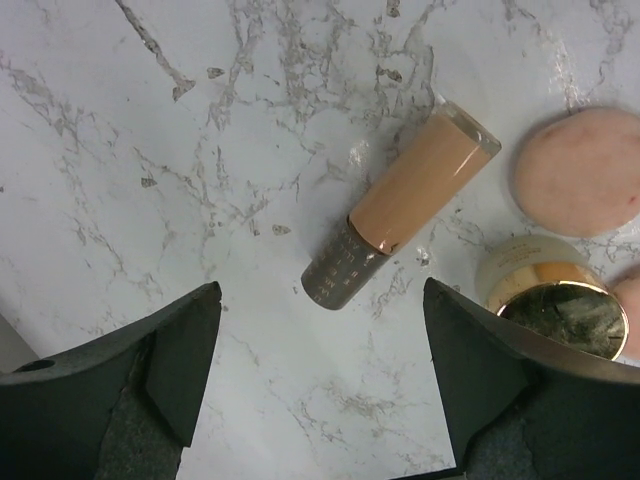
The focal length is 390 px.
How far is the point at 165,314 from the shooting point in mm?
108

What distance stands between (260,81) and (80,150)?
128 millimetres

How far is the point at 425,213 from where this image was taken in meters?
0.18

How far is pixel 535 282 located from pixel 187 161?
0.624 feet

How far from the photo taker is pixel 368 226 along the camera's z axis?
18.5 cm

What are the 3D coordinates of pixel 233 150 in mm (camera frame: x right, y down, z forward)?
(-51, -50, 216)

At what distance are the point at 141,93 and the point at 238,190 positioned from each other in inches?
2.94

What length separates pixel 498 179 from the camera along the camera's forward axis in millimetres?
193

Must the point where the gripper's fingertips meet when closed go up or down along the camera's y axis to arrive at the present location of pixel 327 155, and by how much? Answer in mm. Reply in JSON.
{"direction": "up", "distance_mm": 64}

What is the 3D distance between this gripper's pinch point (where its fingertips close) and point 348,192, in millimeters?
79

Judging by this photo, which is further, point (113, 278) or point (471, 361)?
point (113, 278)

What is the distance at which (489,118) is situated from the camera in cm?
18.2

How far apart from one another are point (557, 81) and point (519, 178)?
0.145ft

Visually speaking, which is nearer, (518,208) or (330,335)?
(518,208)

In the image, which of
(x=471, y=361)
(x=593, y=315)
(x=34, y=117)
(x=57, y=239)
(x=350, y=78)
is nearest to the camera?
(x=471, y=361)

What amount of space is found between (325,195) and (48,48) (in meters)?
0.17

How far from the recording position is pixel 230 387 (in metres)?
0.30

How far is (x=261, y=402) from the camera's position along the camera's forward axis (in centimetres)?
29.7

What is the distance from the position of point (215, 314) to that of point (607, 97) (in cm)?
18.8

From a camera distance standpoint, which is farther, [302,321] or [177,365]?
[302,321]

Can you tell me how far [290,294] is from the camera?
0.815ft

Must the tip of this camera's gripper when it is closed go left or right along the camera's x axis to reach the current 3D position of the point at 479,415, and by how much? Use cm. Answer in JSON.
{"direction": "right", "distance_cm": 3.9}

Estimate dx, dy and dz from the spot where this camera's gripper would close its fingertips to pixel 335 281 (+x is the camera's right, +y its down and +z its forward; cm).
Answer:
(0.7, 0.2, 5.1)

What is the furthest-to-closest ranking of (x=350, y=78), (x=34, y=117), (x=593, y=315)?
(x=34, y=117)
(x=350, y=78)
(x=593, y=315)

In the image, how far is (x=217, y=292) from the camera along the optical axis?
143 mm

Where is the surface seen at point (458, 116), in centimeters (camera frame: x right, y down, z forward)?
(5.6, -5.3, 16.4)

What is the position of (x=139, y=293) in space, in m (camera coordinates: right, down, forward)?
(-0.132, 0.036, 0.276)
